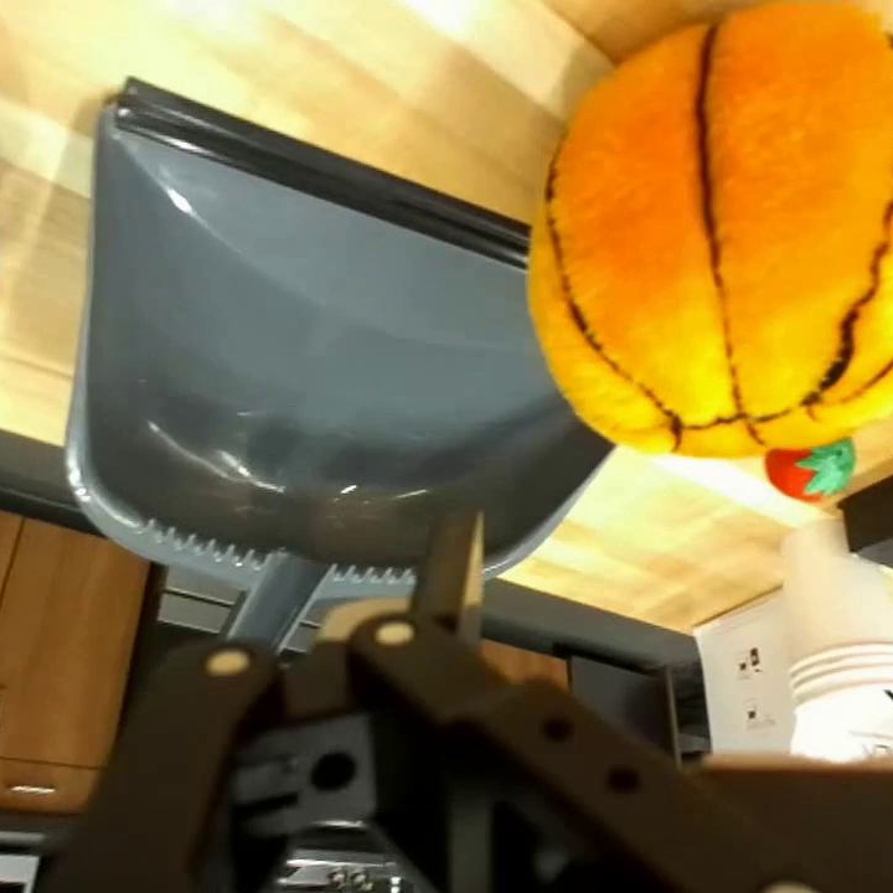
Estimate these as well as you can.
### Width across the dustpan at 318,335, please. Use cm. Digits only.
21.6

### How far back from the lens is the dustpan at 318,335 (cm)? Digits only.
36.8

